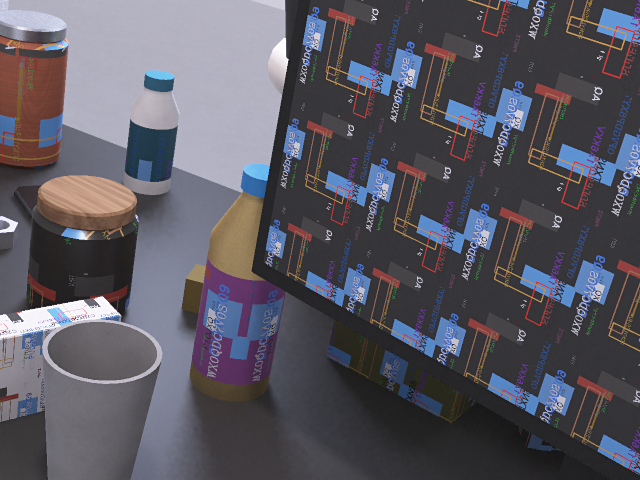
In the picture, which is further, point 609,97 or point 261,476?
point 261,476

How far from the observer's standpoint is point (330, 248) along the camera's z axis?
1.982 feet

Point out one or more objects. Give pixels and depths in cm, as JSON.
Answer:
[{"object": "jar", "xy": [31, 88], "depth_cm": 100.0}]

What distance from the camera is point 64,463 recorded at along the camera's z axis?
1.901 ft

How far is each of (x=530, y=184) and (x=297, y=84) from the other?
161 mm

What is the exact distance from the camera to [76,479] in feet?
1.912

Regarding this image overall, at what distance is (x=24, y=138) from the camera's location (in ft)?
3.352

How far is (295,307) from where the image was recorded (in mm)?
882

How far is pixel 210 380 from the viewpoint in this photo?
730mm

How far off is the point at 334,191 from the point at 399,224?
0.161 feet

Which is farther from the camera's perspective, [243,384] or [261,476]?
[243,384]

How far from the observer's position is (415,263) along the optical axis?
56.6 cm

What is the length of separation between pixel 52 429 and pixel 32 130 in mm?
519

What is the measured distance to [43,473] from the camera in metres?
0.627

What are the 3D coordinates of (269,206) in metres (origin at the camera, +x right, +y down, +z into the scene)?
(-0.032, -0.021, 0.630)

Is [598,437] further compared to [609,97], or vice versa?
[598,437]

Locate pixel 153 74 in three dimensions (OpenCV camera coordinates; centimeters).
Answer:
(-17.0, -16.9, 101.0)

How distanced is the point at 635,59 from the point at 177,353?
1.464 feet
